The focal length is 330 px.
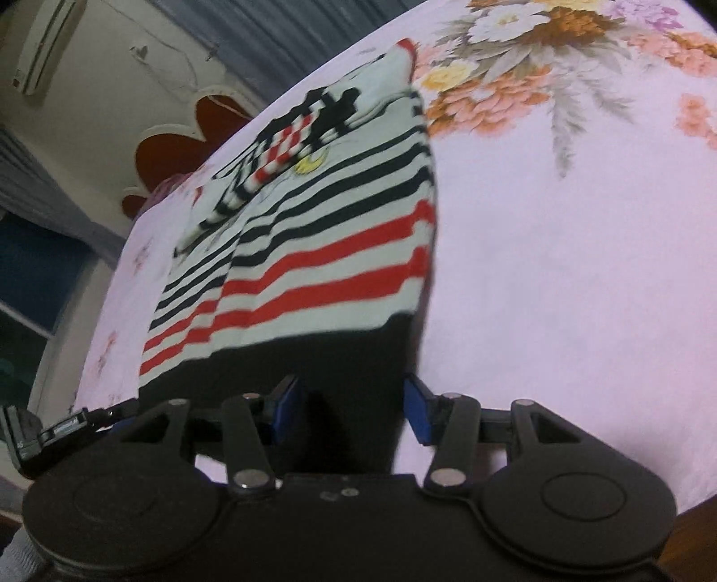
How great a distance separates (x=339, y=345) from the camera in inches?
7.01

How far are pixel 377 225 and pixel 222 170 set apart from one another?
49.4 cm

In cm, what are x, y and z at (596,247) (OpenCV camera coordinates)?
(10.9, -2.7, 11.9)

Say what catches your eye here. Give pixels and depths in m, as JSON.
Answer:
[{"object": "red scalloped headboard", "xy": [179, 148], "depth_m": 1.695}, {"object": "bed sheet", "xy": [560, 269], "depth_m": 0.127}]

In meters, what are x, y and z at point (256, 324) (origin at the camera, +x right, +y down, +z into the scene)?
(-0.074, 0.013, 0.240)

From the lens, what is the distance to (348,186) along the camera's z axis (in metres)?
0.256

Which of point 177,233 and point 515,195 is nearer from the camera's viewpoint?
point 515,195

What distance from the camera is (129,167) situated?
1.753 metres

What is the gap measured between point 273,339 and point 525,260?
160 mm

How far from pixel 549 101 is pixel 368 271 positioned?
182 millimetres

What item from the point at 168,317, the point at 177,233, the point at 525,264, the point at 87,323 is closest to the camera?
the point at 525,264

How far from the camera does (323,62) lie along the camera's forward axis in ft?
4.427

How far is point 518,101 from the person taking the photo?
0.191 m

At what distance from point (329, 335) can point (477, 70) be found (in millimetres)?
282

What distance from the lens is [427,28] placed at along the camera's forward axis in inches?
14.80

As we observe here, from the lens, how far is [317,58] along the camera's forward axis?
4.368ft

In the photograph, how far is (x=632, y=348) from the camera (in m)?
0.093

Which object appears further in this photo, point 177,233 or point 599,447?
point 177,233
